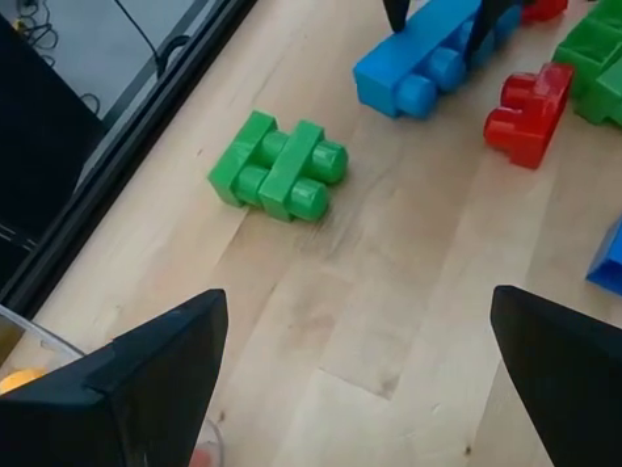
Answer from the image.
Q1. If the gripper slid straight sideways into the long red block at (x=520, y=125), which side of the long red block at (x=520, y=125), as the camera sees it, would take the hit, left or right?
A1. Left

Q2. If a sheet slid horizontally across the camera's lens and covered the small blue brick at (x=412, y=67) before the long red block at (x=520, y=125), which side did it come in from, left or right?
A2. Left

